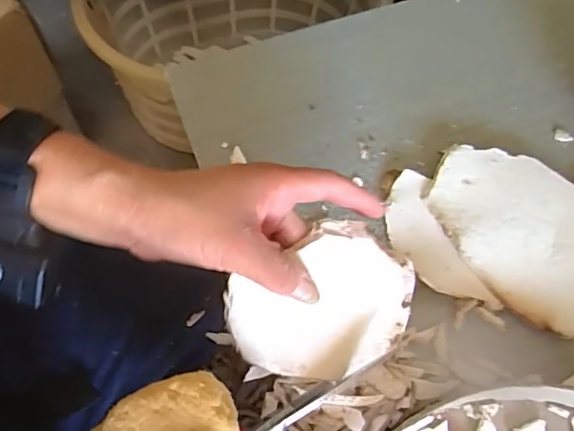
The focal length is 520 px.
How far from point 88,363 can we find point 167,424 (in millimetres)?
184

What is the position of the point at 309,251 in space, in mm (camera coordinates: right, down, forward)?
(13, 21, 301)

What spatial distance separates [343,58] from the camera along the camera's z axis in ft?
1.636

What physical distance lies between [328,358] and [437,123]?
259 millimetres

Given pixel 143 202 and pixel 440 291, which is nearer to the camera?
pixel 143 202

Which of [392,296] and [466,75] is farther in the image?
[466,75]

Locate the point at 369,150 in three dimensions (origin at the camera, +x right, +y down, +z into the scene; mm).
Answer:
(70, -55, 445)

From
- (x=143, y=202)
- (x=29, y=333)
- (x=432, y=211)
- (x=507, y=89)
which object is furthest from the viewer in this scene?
(x=507, y=89)

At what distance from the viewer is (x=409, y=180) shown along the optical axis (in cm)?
41.9

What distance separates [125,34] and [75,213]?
97.6 centimetres

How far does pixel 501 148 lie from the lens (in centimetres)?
43.3

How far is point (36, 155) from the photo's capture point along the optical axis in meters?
0.258

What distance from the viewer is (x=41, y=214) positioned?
270 mm

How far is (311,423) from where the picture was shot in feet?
1.053

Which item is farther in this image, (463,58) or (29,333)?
(463,58)

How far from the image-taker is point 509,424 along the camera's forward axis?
0.331m

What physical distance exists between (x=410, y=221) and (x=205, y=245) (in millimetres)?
196

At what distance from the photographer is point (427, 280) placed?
0.374 metres

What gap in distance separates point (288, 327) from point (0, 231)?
0.534 ft

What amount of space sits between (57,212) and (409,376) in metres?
0.229

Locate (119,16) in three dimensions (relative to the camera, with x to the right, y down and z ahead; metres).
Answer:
(-0.353, -0.420, 1.105)

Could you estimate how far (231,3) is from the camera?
121.7cm

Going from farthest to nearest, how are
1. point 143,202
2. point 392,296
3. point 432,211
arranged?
1. point 432,211
2. point 392,296
3. point 143,202
